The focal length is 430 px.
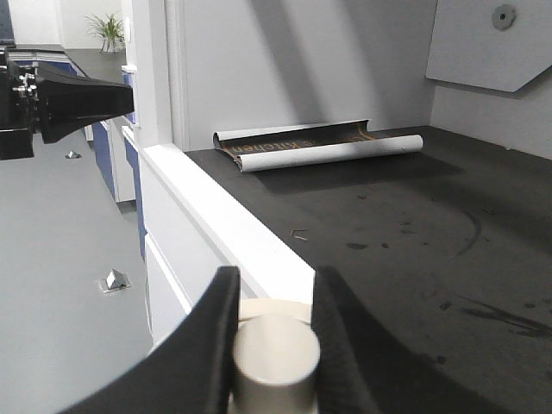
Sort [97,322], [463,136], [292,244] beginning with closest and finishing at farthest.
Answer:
1. [292,244]
2. [463,136]
3. [97,322]

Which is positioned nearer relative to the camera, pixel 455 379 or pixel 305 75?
pixel 455 379

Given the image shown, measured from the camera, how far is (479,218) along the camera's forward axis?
642 millimetres

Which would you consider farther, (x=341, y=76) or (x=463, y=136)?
(x=463, y=136)

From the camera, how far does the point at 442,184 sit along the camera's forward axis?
30.52 inches

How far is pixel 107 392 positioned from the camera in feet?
0.233

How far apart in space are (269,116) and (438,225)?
0.494 meters

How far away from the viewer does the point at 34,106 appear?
0.313 m

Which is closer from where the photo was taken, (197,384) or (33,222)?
(197,384)

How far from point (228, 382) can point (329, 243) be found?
0.476 meters

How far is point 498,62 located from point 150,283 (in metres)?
0.984

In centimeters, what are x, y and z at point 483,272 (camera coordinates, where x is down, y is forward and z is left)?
(9.1, 50.1, -24.5)

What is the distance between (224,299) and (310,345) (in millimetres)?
23

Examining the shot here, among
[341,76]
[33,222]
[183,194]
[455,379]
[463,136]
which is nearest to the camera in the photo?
[455,379]

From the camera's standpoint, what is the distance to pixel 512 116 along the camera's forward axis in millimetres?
1002

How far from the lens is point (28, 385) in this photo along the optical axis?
138.9 centimetres

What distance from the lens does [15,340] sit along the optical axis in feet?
5.163

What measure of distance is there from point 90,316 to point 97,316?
1.02 inches

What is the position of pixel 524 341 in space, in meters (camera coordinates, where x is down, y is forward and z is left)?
(0.135, 0.393, -0.230)

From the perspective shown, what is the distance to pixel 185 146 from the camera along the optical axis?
907mm

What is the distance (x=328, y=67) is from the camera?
3.302 ft

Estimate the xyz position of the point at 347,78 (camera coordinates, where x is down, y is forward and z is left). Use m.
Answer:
(-0.284, 1.045, -0.180)

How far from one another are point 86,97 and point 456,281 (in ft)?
1.376
